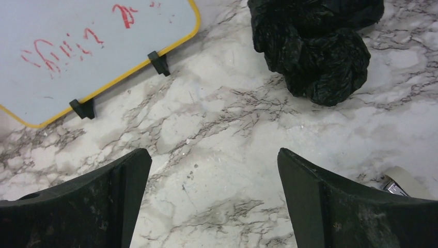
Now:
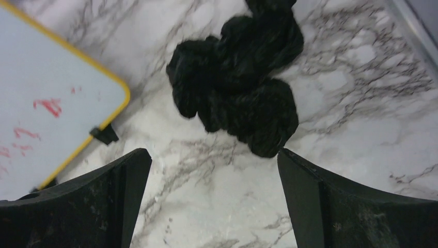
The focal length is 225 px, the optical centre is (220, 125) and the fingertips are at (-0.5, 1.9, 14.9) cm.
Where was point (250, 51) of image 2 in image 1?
out of view
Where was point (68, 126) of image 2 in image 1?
[132, 43]
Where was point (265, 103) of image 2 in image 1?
[340, 47]
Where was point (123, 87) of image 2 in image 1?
[196, 17]
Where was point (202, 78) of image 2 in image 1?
[282, 11]
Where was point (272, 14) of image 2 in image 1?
out of view
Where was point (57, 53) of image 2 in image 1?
out of view
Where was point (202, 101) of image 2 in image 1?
[277, 31]
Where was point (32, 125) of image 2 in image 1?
[103, 29]
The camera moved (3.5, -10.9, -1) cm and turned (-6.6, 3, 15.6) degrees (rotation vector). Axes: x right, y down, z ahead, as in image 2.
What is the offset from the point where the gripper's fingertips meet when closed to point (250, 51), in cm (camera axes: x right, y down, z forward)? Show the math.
In image 1: out of view, so can't triangulate
Depth ≈ 21.8 cm
Right of the camera = (x - centre x) × depth / focal length = (250 - 220) × 21.8 / 225 = 2.9 cm
Down from the camera = (y - centre y) × depth / focal length = (51 - 125) × 21.8 / 225 = -7.2 cm
Offset = (right, down, depth) - fingertips = (2.9, -7.2, 21.8) - (-0.5, 1.9, 14.9) = (3.4, -9.1, 6.9) cm
If I closed now, would that point be between the fingertips? no
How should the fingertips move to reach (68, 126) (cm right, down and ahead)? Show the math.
In image 1: (132, 43)
Lens distortion: small
With the camera's turn undone = (132, 43) rotated by (6.6, -3, -15.6) degrees = (90, 41)
Disparity in y = 41 - 126 = -85 px
Pixels from centre = 41 - 125 = -84 px
Depth = (focal length × move down - pixels from centre × move ahead) / disparity = (225 × (-10.9) - (-84) × (-1)) / (-85) = (-2452.5 - 84) / (-85) = -2536.5 / (-85) = 29.8 cm
Right of the camera ≈ -20.3 cm
Down from the camera ≈ 0.2 cm
Offset = (right, down, depth) - fingertips = (-20.3, 0.2, 29.8) - (-0.5, 1.9, 14.9) = (-19.8, -1.7, 14.9) cm
If I closed now, would that point be between the fingertips? no
